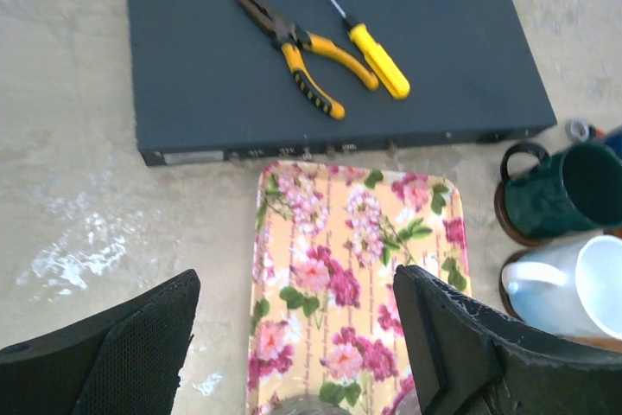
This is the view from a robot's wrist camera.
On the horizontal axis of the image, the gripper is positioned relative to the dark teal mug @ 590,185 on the left.
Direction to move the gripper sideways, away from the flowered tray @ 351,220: left.
